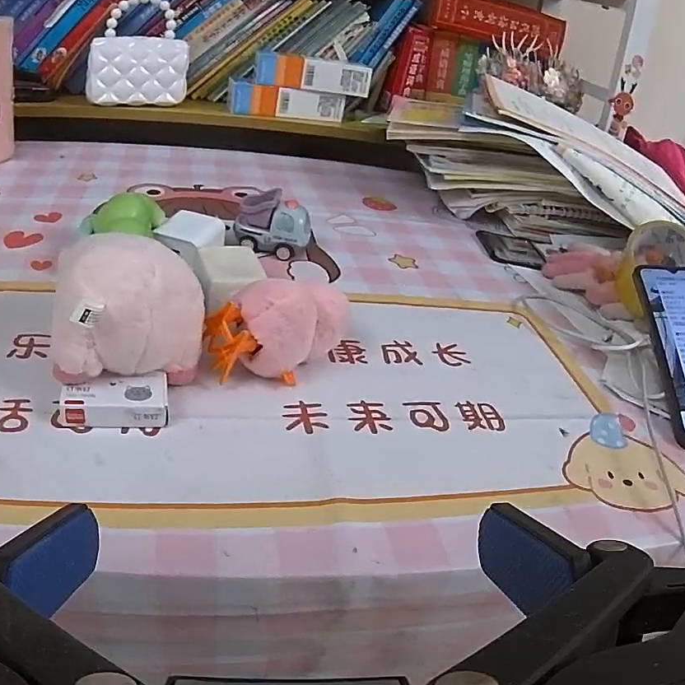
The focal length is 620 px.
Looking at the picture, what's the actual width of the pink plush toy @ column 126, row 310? 7.5 centimeters
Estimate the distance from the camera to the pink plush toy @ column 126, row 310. 27.7 centimeters
